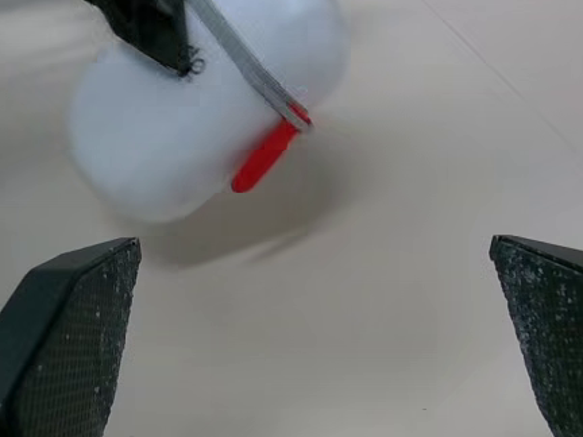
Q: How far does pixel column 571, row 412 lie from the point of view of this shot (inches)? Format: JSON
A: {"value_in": 3.1}
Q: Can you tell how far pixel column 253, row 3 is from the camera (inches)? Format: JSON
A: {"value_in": 6.5}
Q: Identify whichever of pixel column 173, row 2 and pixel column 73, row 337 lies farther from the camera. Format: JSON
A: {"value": "pixel column 173, row 2"}
